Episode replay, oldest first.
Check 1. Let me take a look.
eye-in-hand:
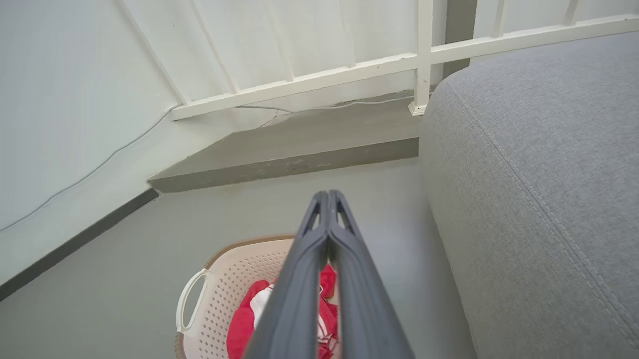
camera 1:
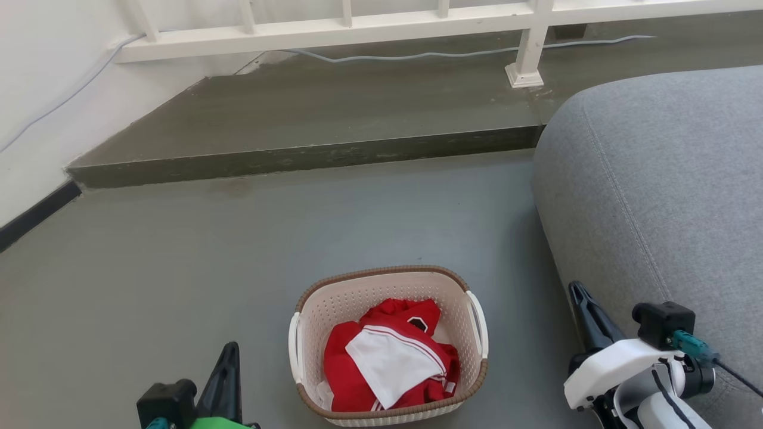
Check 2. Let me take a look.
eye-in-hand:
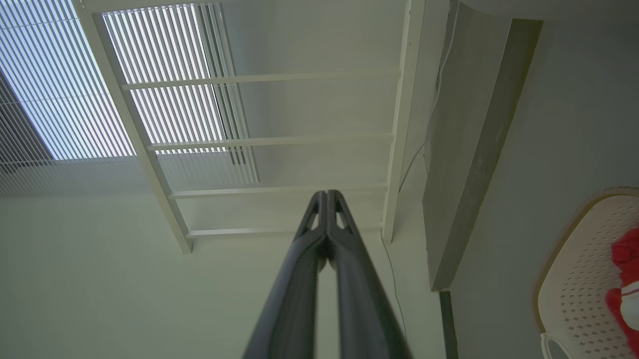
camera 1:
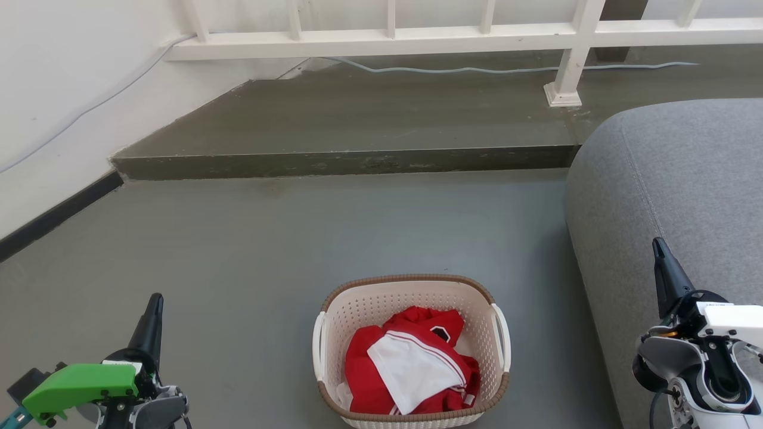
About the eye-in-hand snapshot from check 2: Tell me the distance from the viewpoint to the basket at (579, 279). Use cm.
Roughly 37.0 cm from the viewpoint.
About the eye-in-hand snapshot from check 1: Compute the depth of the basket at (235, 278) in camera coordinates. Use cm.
Around 50.5 cm.
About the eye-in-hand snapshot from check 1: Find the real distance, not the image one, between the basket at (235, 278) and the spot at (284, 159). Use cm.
Just about 40.6 cm.
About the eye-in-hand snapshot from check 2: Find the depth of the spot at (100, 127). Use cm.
Close to 105.3 cm.
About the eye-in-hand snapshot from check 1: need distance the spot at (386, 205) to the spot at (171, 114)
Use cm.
I'd say 79.5 cm.
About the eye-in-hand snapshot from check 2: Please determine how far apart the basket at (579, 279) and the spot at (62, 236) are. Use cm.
approx 179.0 cm
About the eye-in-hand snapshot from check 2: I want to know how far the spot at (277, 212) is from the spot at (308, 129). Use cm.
Estimated: 37.7 cm.
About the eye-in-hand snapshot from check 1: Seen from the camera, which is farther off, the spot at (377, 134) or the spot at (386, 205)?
Looks like the spot at (377, 134).
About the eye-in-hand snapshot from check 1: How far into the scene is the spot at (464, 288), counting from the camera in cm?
32.5 cm.
